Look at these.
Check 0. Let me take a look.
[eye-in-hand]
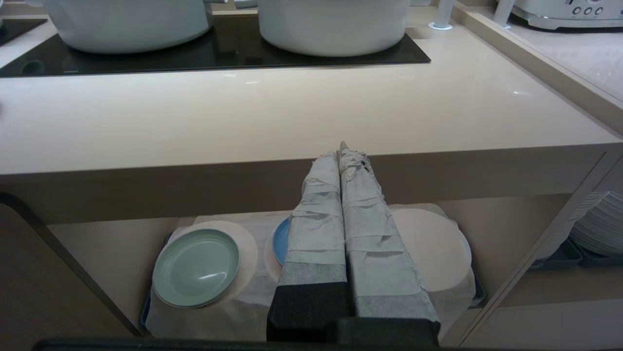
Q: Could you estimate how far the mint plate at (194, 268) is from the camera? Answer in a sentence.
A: Seen from the camera, the mint plate at (194, 268) lies at a depth of 718 mm.
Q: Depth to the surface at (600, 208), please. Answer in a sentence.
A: The z-distance from the camera to the surface at (600, 208) is 763 mm.
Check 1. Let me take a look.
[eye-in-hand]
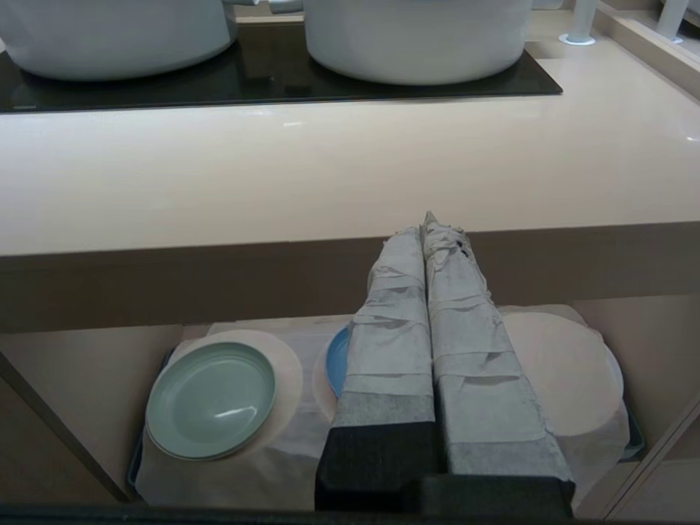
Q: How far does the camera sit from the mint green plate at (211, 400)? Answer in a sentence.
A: Seen from the camera, the mint green plate at (211, 400) lies at a depth of 738 mm.
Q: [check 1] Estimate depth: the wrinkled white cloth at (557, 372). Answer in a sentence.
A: The wrinkled white cloth at (557, 372) is at a depth of 740 mm.
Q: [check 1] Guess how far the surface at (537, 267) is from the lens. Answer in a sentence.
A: The distance from the camera to the surface at (537, 267) is 392 mm.
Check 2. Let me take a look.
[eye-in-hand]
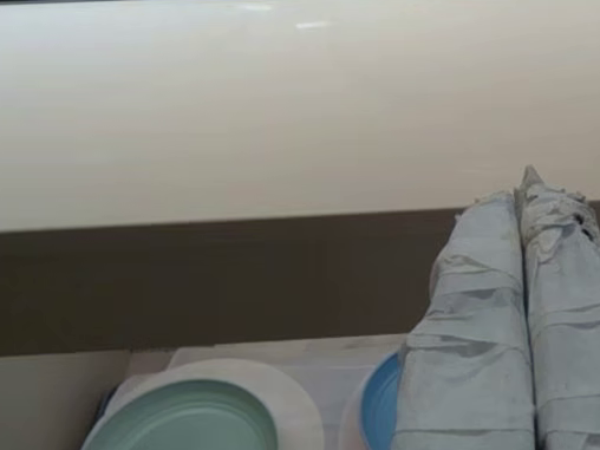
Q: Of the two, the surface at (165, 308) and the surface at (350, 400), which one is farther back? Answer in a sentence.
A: Measured from the camera, the farther of the surface at (165, 308) and the surface at (350, 400) is the surface at (350, 400).
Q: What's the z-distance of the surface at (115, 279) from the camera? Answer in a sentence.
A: The estimated depth of the surface at (115, 279) from the camera is 409 mm.
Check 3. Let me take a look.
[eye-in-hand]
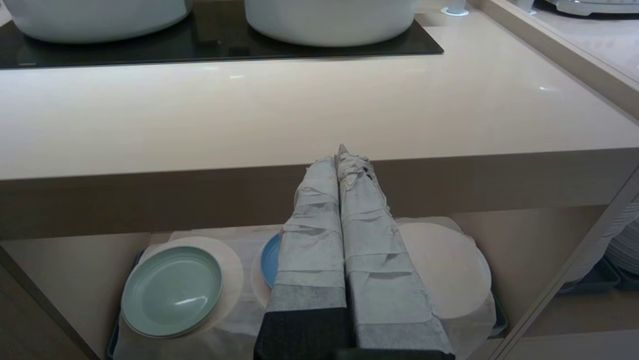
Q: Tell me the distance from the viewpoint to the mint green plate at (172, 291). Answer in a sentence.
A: The camera is separated from the mint green plate at (172, 291) by 706 mm.
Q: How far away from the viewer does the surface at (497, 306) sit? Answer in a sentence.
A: The surface at (497, 306) sits 746 mm from the camera.
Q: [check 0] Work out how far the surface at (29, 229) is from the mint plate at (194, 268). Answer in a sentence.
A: The surface at (29, 229) and the mint plate at (194, 268) are 353 mm apart.
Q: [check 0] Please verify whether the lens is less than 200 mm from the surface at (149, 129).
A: No
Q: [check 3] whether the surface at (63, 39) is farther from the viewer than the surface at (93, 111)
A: Yes
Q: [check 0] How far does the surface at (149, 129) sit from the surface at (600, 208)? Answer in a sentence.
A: A straight line from the surface at (600, 208) to the surface at (149, 129) would be 996 mm long.
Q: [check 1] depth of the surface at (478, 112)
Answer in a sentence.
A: The surface at (478, 112) sits 534 mm from the camera.
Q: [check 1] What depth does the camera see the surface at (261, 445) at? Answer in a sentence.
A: The surface at (261, 445) appears at a camera distance of 686 mm.
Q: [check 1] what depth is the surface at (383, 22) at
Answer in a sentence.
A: Relative to the camera, the surface at (383, 22) sits at a depth of 536 mm.
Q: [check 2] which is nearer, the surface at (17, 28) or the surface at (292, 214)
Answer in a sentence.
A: When the surface at (17, 28) and the surface at (292, 214) are compared by distance to the camera, the closer is the surface at (292, 214).
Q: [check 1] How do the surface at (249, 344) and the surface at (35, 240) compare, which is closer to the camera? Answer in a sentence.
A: When the surface at (249, 344) and the surface at (35, 240) are compared by distance to the camera, the closer is the surface at (35, 240).
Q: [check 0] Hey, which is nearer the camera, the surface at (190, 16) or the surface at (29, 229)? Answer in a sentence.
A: Weighing the surface at (190, 16) against the surface at (29, 229) for camera distance, the nearer is the surface at (29, 229).
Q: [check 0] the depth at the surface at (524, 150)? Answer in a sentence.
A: The camera sees the surface at (524, 150) at a depth of 390 mm.
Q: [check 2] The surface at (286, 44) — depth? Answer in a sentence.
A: The surface at (286, 44) appears at a camera distance of 518 mm.
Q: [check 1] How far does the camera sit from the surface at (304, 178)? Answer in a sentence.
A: Along the camera's viewing axis, the surface at (304, 178) is 441 mm out.
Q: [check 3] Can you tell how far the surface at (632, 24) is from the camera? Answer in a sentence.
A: The surface at (632, 24) has a depth from the camera of 732 mm.
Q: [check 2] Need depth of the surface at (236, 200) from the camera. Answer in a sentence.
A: The depth at the surface at (236, 200) is 390 mm.
